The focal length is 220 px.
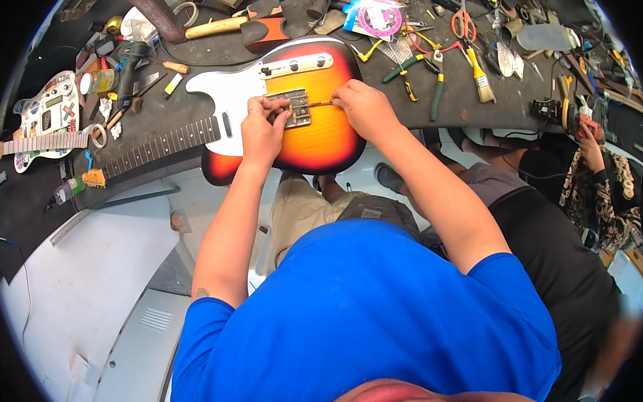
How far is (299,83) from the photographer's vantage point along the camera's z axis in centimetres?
40.5

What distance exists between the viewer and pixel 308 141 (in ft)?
1.528

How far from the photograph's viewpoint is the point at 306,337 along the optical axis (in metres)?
0.186

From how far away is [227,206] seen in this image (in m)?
0.370

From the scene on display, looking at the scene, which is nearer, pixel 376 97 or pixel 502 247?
pixel 502 247

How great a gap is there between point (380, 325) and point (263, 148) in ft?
1.092

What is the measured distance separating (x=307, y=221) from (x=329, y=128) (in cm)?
25.1

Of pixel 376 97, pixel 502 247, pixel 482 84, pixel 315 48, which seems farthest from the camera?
pixel 482 84

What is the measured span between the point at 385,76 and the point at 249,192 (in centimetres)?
40.0

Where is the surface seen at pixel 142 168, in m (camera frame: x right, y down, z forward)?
(-0.527, -0.097, 0.477)

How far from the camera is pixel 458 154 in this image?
4.126ft

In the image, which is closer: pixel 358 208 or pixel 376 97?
pixel 376 97

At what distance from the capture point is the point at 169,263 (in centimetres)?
136.9

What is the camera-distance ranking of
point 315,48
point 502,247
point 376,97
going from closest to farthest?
point 502,247 → point 376,97 → point 315,48

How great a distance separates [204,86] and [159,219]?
51.86 inches

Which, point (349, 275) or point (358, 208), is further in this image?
point (358, 208)

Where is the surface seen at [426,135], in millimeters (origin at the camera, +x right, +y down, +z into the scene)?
(653, -412, 1210)

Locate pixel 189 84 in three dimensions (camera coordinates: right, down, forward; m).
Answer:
(-0.302, -0.267, 0.382)

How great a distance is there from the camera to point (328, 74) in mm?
399

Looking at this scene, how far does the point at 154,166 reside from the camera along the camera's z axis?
483 mm

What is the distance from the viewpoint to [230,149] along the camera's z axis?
451 millimetres

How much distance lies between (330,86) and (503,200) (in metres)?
0.526

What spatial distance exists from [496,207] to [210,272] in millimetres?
670
